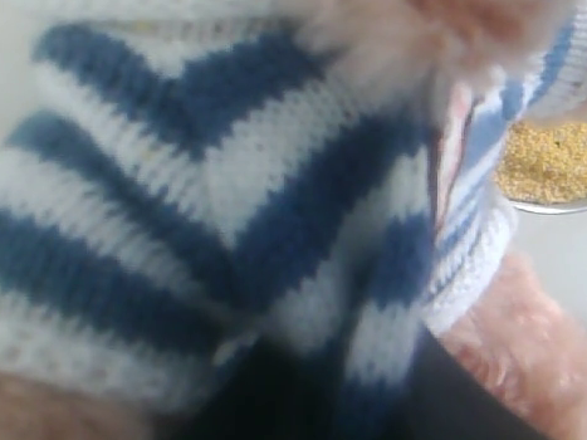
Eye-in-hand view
nearest to cam (the spot at [515, 196]|the spot at [570, 275])	the spot at [515, 196]
the spot at [531, 258] depth estimate	31.1 centimetres
the spot at [1, 28] → the spot at [6, 64] length	1.2 centimetres
depth reading for the spot at [514, 176]	22.1 centimetres
range to the spot at [6, 64]	21.4 centimetres
range the spot at [18, 107] to the spot at [531, 258]	24.1 centimetres
